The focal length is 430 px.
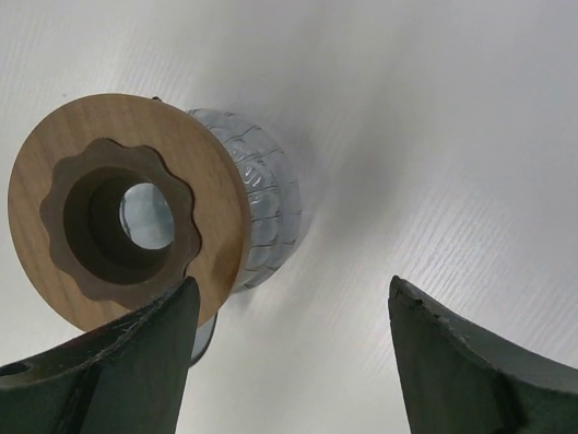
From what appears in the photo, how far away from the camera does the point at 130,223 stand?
190 mm

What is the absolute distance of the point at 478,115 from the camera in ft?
0.758

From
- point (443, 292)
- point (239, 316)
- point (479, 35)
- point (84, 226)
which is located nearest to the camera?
point (84, 226)

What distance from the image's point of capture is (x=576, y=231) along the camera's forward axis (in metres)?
0.230

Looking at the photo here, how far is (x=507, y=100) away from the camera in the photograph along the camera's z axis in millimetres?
227

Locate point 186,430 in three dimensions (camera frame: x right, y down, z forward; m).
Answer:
(-0.074, 0.154, 0.305)

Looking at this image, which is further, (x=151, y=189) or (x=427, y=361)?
(x=151, y=189)

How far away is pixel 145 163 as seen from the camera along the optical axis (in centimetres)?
16.0

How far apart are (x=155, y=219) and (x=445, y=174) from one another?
0.157 metres

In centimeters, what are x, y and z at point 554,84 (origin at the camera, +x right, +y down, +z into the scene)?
(14.0, -7.0, 22.1)

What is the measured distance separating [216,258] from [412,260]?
135 millimetres

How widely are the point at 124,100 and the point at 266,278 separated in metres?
0.130

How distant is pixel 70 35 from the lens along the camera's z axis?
27.1cm

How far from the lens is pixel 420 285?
254 millimetres

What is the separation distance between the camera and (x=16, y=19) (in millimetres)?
276

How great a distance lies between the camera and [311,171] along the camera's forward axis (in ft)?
0.836

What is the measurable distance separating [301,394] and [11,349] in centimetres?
22.1

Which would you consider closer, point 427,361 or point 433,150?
point 427,361

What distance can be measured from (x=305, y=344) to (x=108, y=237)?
0.478ft

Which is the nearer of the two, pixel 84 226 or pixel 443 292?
pixel 84 226

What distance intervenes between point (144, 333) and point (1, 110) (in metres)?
0.269

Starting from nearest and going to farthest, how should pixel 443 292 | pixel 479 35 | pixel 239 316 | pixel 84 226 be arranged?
pixel 84 226
pixel 479 35
pixel 443 292
pixel 239 316

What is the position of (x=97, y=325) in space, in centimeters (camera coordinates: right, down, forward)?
(-7.9, 4.5, 17.8)
